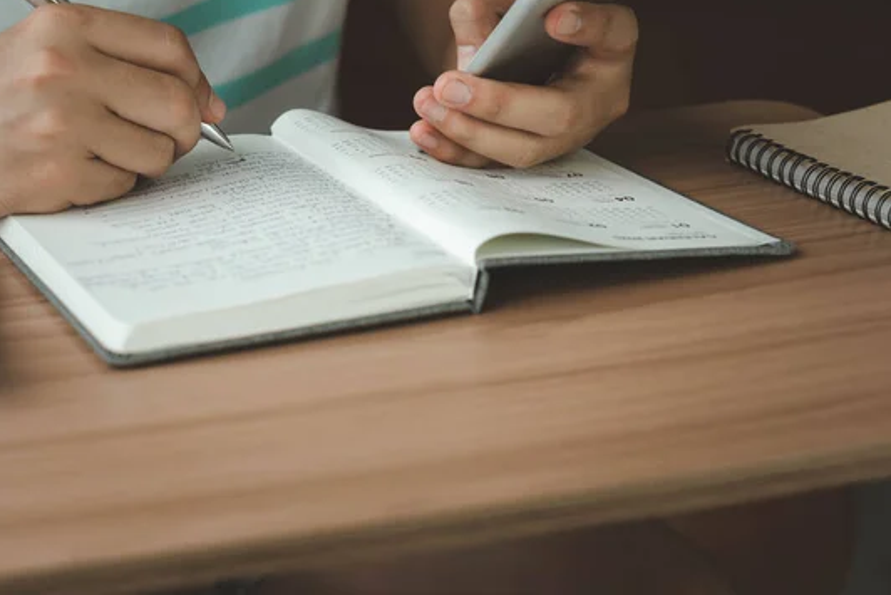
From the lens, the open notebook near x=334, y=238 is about 83.6 cm away.
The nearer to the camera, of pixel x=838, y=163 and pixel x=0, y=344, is pixel x=0, y=344.
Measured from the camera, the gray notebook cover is 79.8 cm away.
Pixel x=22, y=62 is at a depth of 86.5 cm.
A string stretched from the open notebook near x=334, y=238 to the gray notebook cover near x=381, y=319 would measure 5.4 cm.
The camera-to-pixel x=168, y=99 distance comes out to 88.3 cm.
